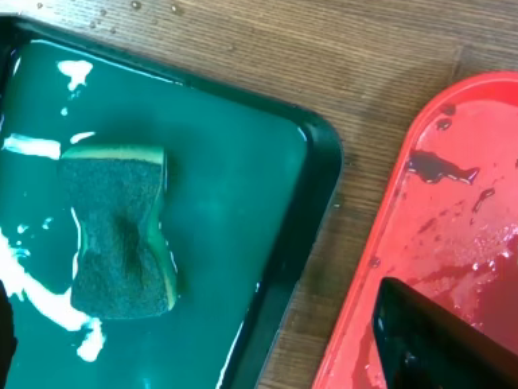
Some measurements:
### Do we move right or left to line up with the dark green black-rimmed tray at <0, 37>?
The dark green black-rimmed tray at <0, 37>? left.

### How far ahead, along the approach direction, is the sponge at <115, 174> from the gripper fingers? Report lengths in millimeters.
Something like 117 mm.

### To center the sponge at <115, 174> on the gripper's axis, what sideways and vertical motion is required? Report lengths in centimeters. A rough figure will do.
To center the sponge at <115, 174> on the tool axis, the gripper moves 4 cm left and 3 cm down.

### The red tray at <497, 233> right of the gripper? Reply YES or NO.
YES.

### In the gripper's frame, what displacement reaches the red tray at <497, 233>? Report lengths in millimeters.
Move 169 mm right, 78 mm down and 127 mm forward.

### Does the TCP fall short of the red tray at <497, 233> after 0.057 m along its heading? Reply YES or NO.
YES.

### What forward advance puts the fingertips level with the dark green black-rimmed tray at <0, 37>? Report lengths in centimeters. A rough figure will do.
15 cm along the approach axis.

